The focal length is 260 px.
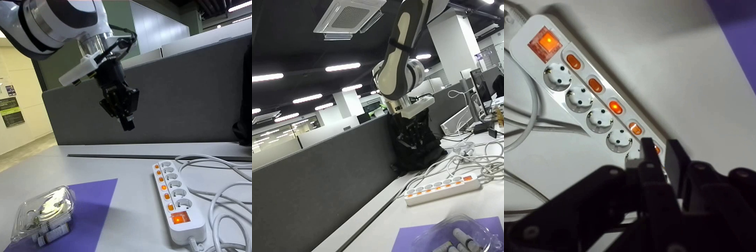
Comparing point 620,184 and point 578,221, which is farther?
point 620,184

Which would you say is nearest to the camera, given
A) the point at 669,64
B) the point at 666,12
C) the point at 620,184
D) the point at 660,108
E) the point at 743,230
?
the point at 743,230

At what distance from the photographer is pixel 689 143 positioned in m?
0.414

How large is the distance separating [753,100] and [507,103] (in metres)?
0.373

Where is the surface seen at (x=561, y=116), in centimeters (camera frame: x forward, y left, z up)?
(40.4, 10.9, 1.4)

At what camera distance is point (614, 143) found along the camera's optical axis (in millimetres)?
397

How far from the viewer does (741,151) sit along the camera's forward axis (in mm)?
418

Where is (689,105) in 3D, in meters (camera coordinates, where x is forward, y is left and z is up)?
(0.389, -0.087, 0.030)

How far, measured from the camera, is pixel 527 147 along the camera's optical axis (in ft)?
1.406

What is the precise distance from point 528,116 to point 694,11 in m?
0.289

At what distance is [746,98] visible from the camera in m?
0.383

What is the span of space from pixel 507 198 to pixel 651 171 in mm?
446

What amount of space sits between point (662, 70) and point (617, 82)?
0.067 m

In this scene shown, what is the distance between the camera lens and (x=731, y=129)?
0.403m

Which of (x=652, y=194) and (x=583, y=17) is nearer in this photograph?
(x=652, y=194)

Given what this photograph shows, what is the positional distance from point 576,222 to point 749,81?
35.3 centimetres

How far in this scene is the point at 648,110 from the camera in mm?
395

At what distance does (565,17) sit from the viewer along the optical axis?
34.7 centimetres

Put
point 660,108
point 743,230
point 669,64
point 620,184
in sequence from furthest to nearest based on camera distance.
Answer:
point 660,108 → point 669,64 → point 620,184 → point 743,230

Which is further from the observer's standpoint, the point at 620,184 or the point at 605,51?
the point at 605,51

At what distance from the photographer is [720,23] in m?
0.344

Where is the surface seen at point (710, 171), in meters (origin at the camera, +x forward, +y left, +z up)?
(0.128, -0.039, -0.022)

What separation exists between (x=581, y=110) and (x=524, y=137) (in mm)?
104
